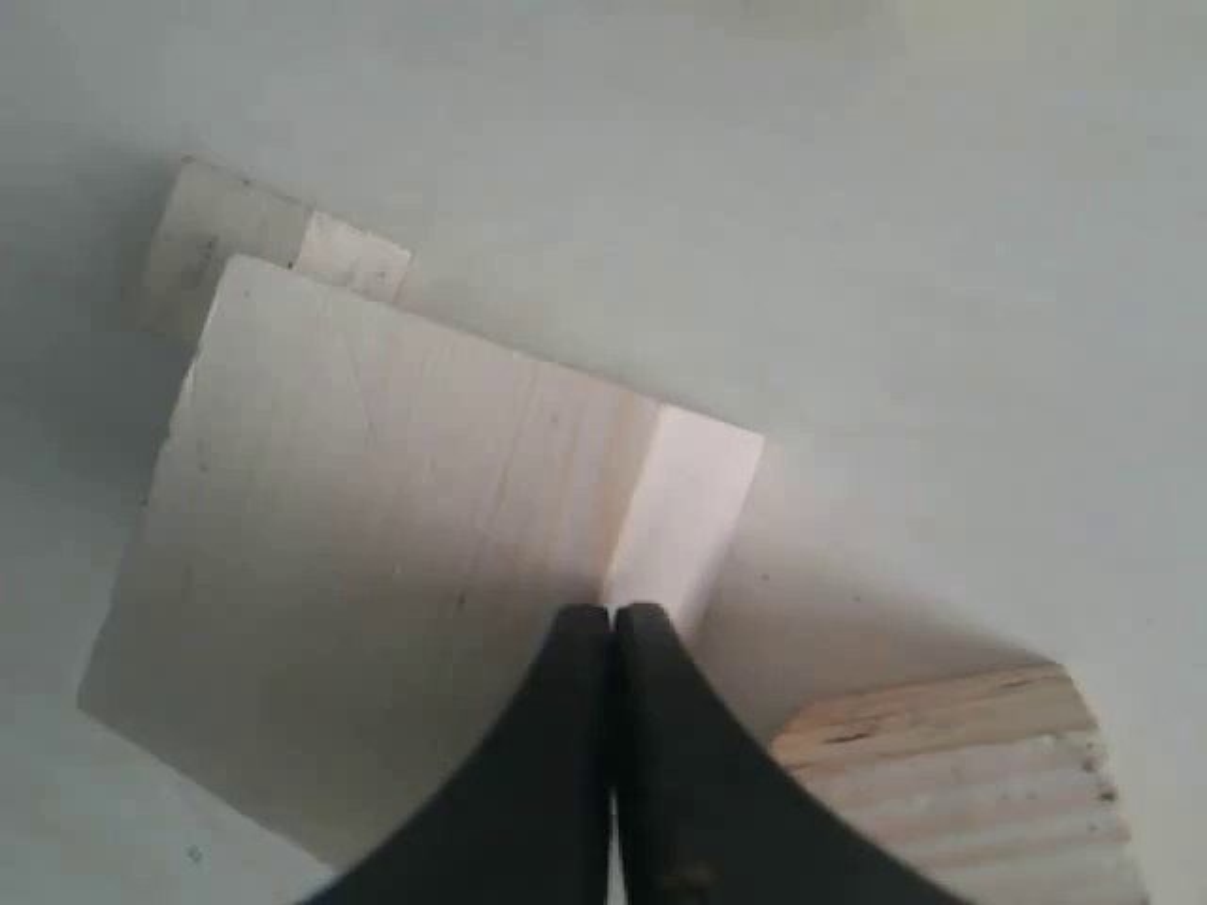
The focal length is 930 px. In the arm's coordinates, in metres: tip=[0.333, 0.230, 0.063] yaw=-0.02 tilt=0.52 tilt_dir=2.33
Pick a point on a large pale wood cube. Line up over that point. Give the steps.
Large pale wood cube: pixel (406, 564)
Going straight down, the gripper lands at: (748, 578)
Gap right in the image ≈ -0.035 m
Gap up in the image ≈ 0.011 m
Image right, in the arm's axes = (cos(yaw), sin(yaw)) = (cos(-0.02), sin(-0.02)) = (1.000, -0.020)
Image up, in the arm's axes = (-sin(yaw), cos(yaw)) = (0.020, 1.000)
Move = gap right * image right + gap up * image up = -0.035 * (1.000, -0.020) + 0.011 * (0.020, 1.000) = (-0.035, 0.012) m
New position = tip + move = (0.333, 0.230) + (-0.035, 0.012) = (0.298, 0.242) m
Length of the move = sqrt((-0.035)^2 + 0.012^2) = 0.037 m
Lined up before moving (within 0.02 m)? 0.037 >= 0.02, so no
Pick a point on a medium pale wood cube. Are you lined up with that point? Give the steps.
Medium pale wood cube: pixel (979, 794)
Going straight down, the gripper lands at: (748, 578)
Gap right in the image ≈ 0.045 m
Gap up in the image ≈ -0.019 m
Image right, in the arm's axes = (cos(yaw), sin(yaw)) = (cos(-0.02), sin(-0.02)) = (1.000, -0.020)
Image up, in the arm's axes = (-sin(yaw), cos(yaw)) = (0.020, 1.000)
Move = gap right * image right + gap up * image up = 0.045 * (1.000, -0.020) + (-0.019) * (0.020, 1.000) = (0.045, -0.020) m
New position = tip + move = (0.333, 0.230) + (0.045, -0.020) = (0.378, 0.210) m
Length of the move = sqrt(0.045^2 + (-0.020)^2) = 0.049 m
Lined up (within 0.02 m)? 0.049 >= 0.02, so no
